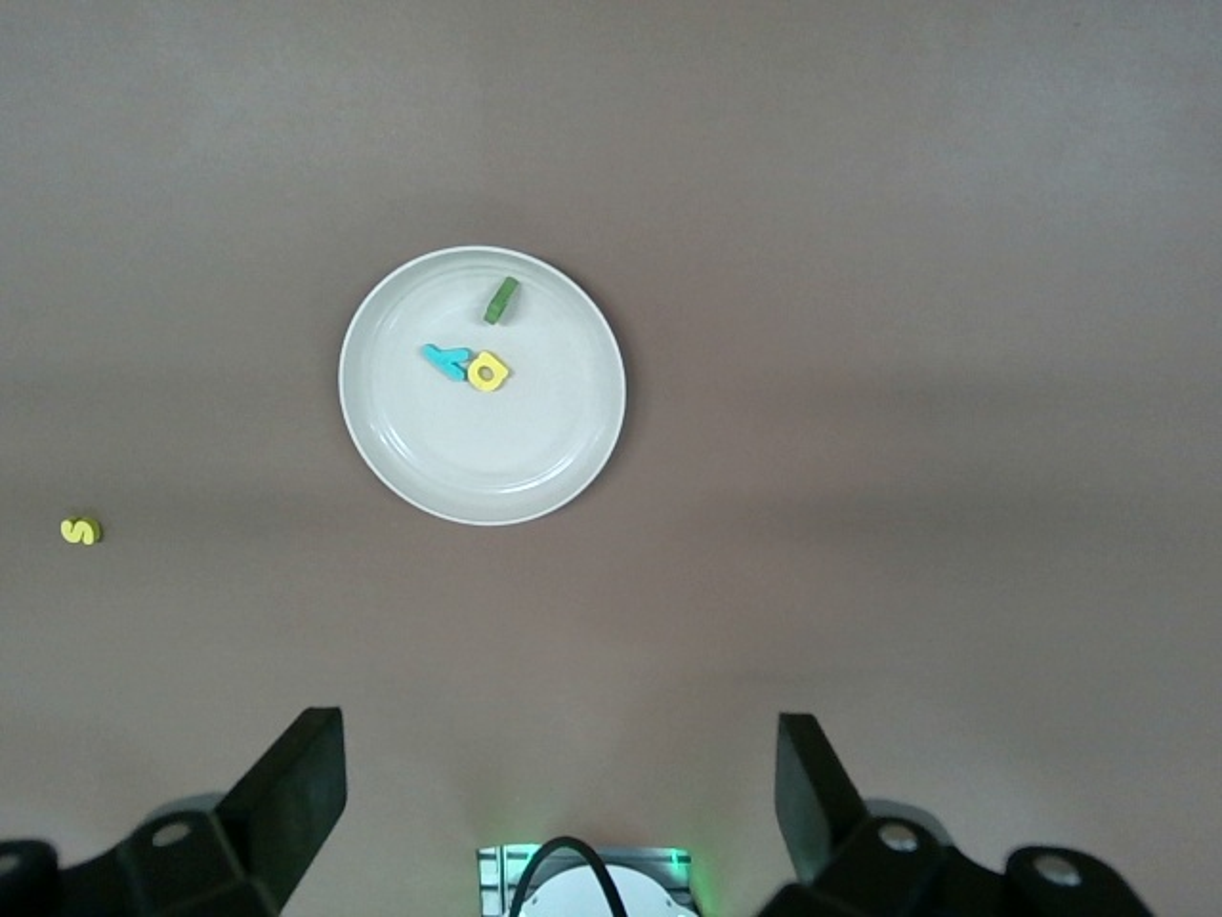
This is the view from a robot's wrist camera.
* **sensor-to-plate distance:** 0.55 m
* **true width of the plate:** 0.20 m
